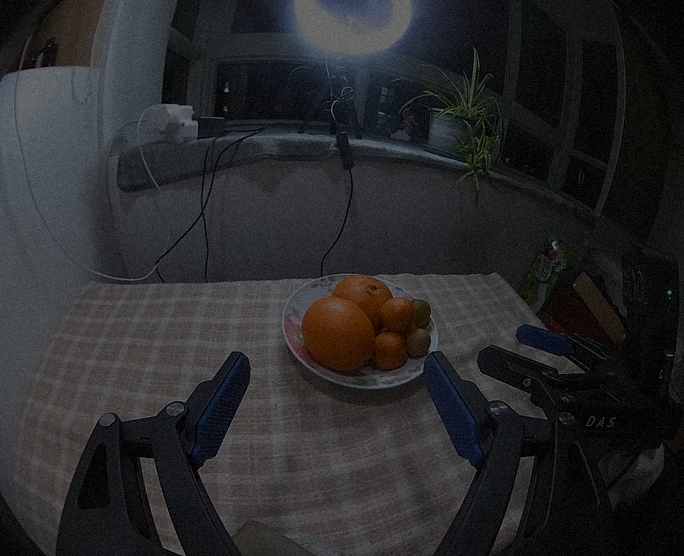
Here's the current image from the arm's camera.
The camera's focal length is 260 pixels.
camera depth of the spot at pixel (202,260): 0.509 metres.
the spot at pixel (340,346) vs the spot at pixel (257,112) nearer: The spot at pixel (340,346).
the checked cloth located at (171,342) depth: 0.264 metres.
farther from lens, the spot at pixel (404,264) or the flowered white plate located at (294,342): The spot at pixel (404,264).
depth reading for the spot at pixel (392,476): 0.178 metres.
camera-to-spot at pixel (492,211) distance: 0.578 metres.
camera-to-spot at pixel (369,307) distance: 0.282 metres.
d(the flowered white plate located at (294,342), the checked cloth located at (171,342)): 0.155 metres.
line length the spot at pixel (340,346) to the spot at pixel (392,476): 0.128 metres.
